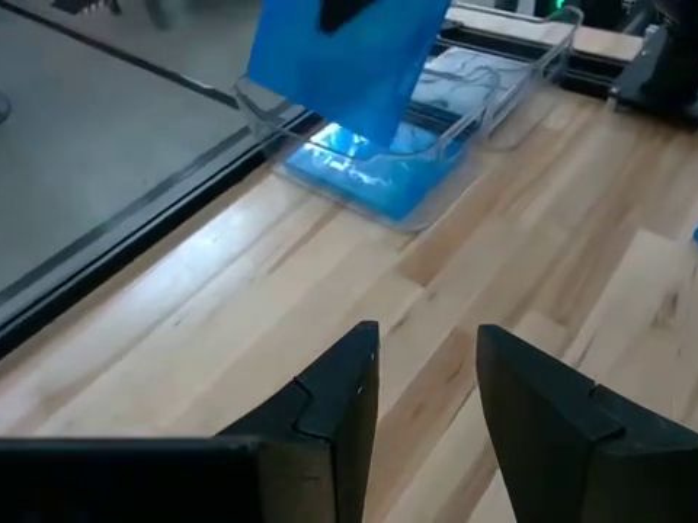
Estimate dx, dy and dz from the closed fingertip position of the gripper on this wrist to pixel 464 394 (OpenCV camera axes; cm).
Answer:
(7.1, 8.5, 25.6)

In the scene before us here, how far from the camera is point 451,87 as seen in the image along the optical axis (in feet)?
1.970

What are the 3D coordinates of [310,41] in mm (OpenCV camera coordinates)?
(-36, -213, 460)

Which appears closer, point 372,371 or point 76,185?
point 372,371

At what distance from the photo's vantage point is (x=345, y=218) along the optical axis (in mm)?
519

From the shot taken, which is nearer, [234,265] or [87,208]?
[234,265]

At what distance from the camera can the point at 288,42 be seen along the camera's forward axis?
474 millimetres

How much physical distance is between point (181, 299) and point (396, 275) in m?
0.214

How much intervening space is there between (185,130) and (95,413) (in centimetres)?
240.6

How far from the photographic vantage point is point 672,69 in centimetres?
51.4

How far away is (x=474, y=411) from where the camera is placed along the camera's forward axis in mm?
354

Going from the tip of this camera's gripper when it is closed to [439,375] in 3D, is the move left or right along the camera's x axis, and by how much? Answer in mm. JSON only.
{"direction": "right", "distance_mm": 54}

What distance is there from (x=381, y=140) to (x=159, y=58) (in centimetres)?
326.3

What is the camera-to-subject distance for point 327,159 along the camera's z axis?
547 mm

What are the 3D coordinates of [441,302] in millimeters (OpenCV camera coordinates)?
(85, 38, 426)

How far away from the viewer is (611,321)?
15.00 inches

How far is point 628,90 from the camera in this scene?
1.815 ft

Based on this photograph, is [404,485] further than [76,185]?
No

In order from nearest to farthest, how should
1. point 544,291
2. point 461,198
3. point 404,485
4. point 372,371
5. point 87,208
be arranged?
point 372,371 < point 404,485 < point 544,291 < point 461,198 < point 87,208

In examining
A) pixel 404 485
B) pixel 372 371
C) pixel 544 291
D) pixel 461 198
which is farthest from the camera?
pixel 461 198

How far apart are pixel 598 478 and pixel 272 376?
371 mm

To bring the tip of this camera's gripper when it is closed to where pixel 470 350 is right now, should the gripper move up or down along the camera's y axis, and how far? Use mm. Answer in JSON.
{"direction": "down", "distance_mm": 55}

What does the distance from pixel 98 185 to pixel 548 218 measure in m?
2.372

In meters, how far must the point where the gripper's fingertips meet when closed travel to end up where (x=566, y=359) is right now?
0.309

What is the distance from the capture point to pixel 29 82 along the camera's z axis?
3.232 meters

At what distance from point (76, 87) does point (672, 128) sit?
3.414 meters

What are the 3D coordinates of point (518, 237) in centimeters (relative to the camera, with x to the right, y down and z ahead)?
(17.1, -2.4, 46.1)
